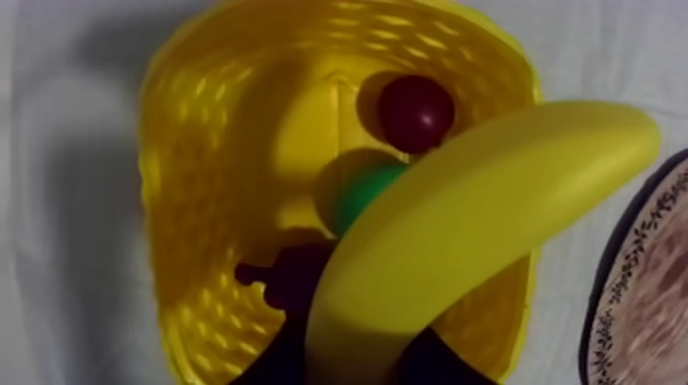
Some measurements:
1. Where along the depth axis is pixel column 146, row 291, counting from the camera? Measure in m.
about 0.31m
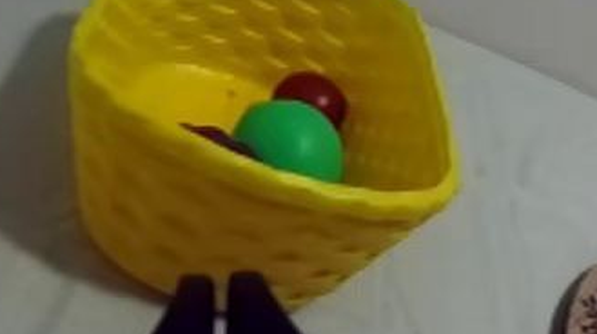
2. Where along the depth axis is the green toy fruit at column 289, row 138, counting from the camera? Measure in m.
about 0.37m
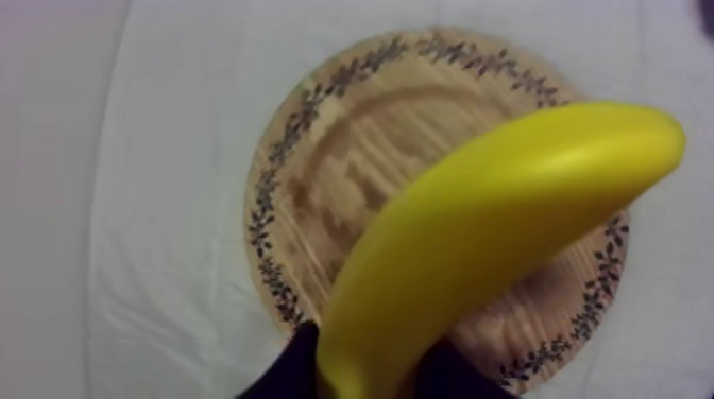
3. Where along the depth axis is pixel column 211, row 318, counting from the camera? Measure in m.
about 0.42m
